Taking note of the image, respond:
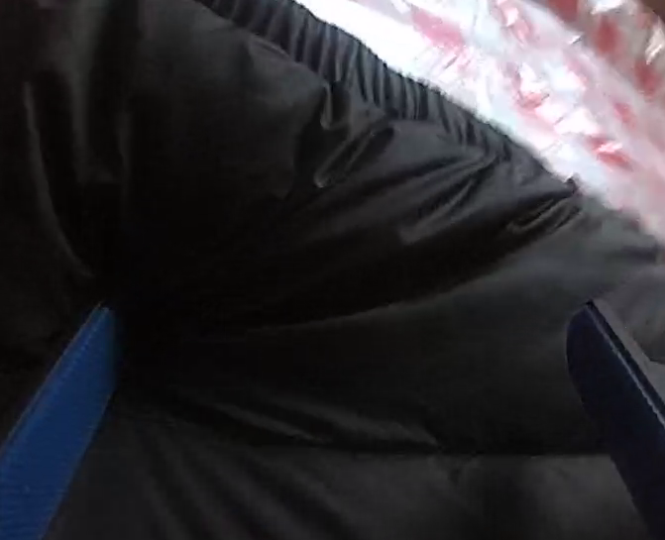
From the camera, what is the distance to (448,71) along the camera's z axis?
38.9 centimetres

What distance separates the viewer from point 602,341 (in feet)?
0.330

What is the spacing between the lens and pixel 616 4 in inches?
27.53

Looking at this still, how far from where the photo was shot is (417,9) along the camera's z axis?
40.4 cm

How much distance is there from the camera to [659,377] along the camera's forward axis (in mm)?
88

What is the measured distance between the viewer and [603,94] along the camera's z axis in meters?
0.616

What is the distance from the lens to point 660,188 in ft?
1.990

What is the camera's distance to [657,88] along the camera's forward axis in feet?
2.499

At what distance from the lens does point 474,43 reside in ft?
1.447
